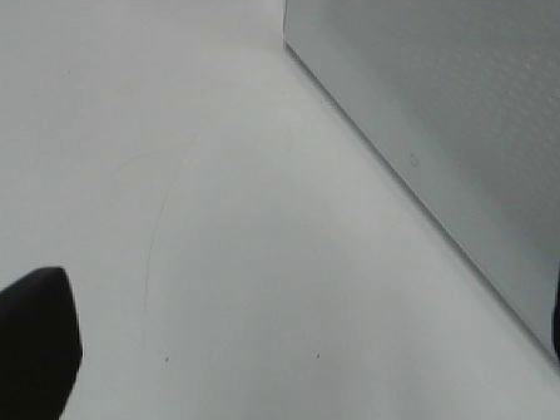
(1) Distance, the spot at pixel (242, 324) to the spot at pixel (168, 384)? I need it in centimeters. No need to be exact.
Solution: 5cm
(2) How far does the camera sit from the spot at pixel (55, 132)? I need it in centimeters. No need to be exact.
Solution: 47cm
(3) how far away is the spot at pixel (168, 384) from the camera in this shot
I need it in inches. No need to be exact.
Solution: 14in
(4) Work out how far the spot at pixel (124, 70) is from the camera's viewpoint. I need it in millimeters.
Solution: 514mm
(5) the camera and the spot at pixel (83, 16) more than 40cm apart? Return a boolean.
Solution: True
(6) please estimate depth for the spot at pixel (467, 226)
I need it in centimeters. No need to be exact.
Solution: 40cm
